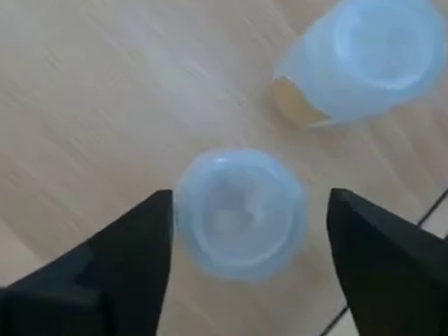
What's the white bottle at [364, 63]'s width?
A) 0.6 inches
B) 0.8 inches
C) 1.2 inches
C) 1.2 inches

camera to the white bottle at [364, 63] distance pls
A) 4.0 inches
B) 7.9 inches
A) 4.0 inches

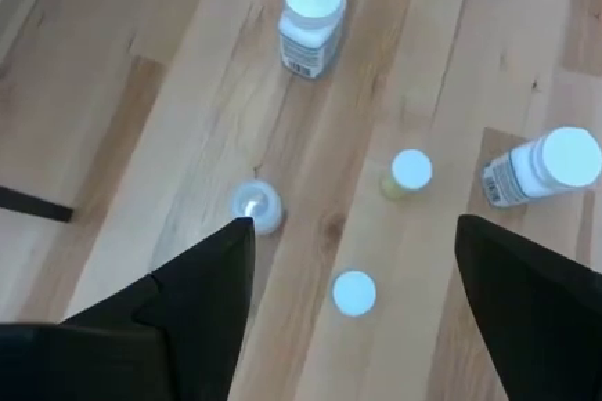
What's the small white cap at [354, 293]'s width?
1.0 inches

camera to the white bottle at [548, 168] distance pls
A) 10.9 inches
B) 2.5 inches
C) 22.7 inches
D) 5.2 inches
A) 10.9 inches

